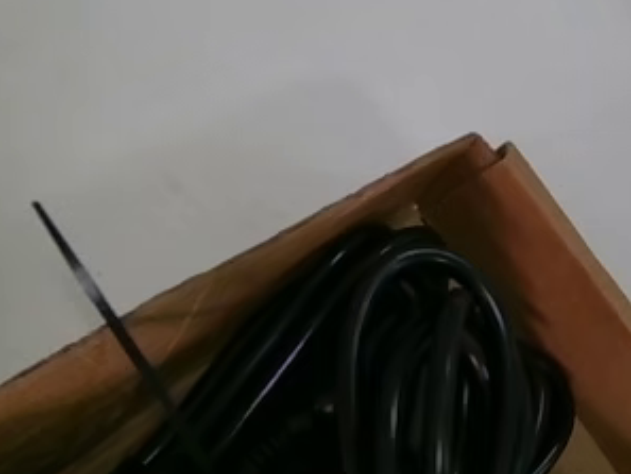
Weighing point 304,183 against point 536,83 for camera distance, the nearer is point 304,183.
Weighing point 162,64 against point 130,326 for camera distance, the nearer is point 130,326.
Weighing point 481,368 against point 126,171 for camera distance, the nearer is point 481,368.
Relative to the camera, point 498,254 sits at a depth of 9.7 inches.
